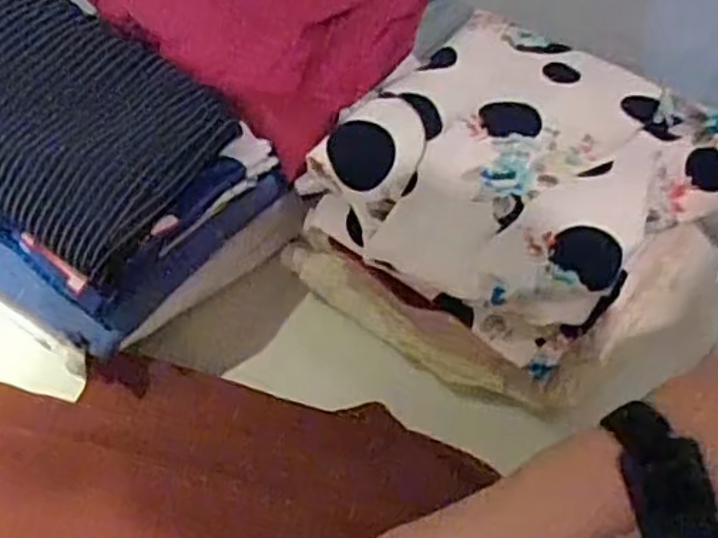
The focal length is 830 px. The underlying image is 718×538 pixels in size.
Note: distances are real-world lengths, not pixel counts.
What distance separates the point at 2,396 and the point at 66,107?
0.206m

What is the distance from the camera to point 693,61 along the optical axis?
1.077 metres

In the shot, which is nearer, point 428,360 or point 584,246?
point 584,246

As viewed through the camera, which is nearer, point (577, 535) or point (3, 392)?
point (577, 535)

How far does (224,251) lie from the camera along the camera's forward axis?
616 millimetres

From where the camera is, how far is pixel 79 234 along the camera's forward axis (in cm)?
53.5

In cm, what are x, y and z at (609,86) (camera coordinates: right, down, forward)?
(18.2, -13.4, 60.4)

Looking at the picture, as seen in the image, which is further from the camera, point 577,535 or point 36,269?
point 36,269

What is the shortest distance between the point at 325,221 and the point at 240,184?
0.080m

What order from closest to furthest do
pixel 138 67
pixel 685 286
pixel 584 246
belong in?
pixel 584 246 < pixel 138 67 < pixel 685 286

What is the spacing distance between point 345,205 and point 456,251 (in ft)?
0.291

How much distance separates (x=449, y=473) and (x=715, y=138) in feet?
0.951

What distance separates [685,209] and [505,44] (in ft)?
0.589

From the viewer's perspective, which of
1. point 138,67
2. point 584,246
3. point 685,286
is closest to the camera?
point 584,246

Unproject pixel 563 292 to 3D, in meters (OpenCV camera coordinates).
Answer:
(0.117, 0.013, 0.481)

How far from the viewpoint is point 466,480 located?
530 mm

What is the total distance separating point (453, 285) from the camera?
500 millimetres

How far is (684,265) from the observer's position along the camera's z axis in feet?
2.099

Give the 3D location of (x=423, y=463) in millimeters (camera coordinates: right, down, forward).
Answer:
(40, 122, 533)

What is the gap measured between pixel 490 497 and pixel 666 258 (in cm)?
28.8

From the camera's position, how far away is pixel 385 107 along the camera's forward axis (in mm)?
565

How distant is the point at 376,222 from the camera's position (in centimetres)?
54.2

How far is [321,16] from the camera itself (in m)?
0.588
